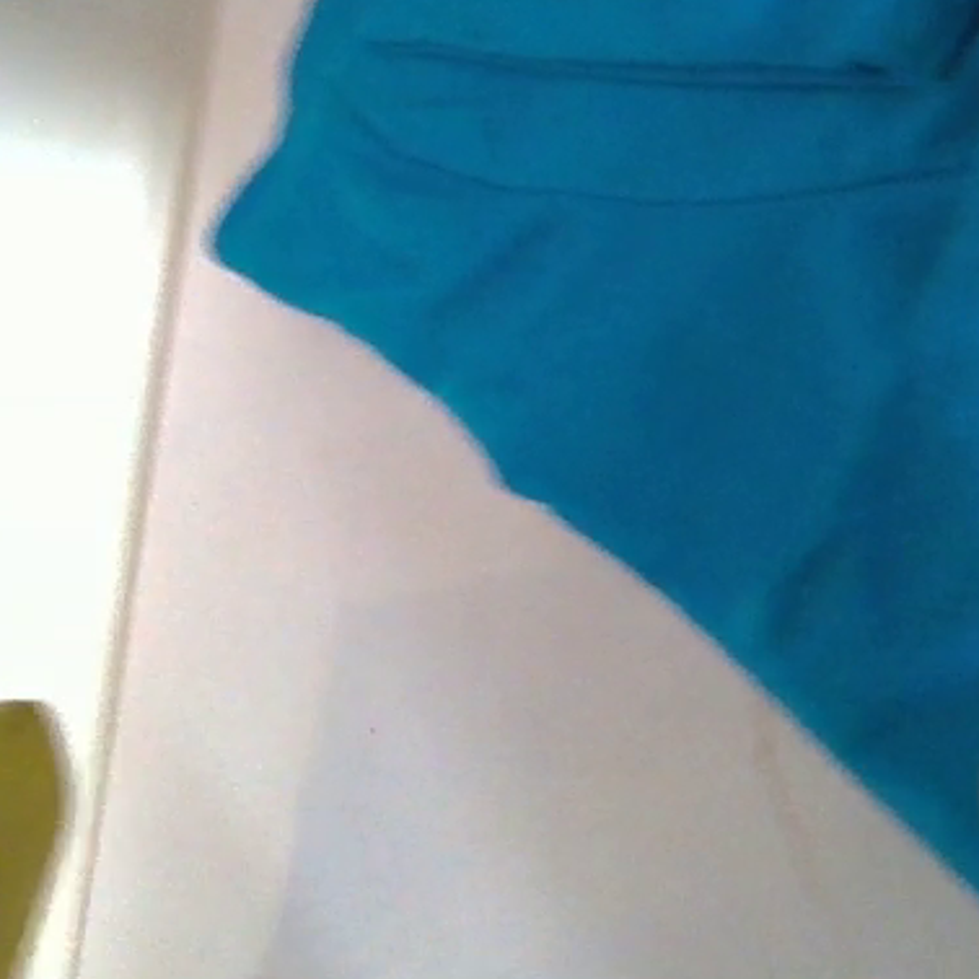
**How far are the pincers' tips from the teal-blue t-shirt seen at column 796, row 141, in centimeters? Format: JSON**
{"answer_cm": 11}

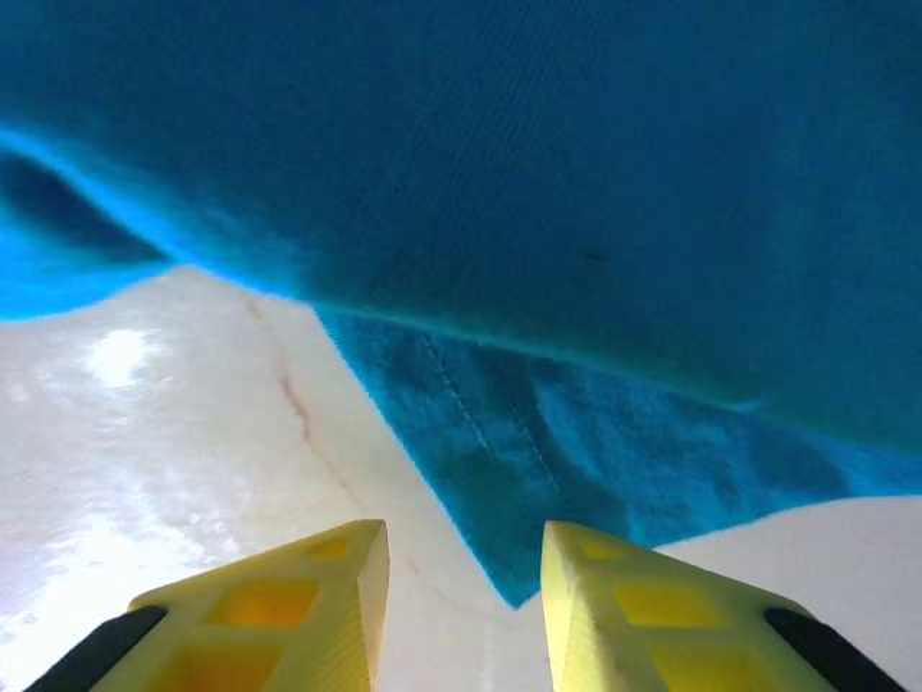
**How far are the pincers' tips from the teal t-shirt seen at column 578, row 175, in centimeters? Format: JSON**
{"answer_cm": 6}

